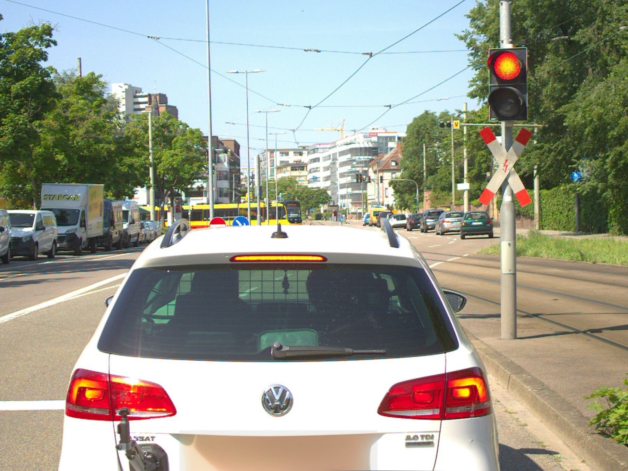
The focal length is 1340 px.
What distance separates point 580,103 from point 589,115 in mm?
1791

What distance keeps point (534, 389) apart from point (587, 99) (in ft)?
152

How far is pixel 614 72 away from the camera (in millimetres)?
55609

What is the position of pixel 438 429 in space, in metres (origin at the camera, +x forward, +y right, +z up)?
(4.73, 0.44, -0.68)

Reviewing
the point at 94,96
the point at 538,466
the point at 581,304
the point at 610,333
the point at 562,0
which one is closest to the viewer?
the point at 538,466

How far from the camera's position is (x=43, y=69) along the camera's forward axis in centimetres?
5637

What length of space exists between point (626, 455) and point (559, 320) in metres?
9.10

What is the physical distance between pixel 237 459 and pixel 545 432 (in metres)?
4.73

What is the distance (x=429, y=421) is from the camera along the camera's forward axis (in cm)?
473

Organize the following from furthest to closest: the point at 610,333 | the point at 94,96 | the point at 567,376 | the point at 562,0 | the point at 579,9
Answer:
the point at 94,96 → the point at 579,9 → the point at 562,0 → the point at 610,333 → the point at 567,376

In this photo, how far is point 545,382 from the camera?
35.4 ft

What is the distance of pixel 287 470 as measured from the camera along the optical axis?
4819 millimetres

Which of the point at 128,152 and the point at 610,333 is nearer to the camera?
the point at 610,333

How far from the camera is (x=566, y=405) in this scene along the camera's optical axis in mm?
9519

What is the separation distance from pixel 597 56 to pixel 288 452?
53991 mm

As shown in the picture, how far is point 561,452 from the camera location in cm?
851

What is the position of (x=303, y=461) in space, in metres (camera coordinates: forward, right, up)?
(4.70, -0.04, -0.78)

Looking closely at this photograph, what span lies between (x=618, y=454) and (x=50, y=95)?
5061 centimetres

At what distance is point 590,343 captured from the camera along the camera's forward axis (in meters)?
13.7

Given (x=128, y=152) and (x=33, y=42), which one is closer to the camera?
(x=33, y=42)

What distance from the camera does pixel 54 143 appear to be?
65.0 m

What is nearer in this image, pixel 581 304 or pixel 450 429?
pixel 450 429

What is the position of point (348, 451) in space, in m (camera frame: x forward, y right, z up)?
(4.72, 0.12, -0.75)
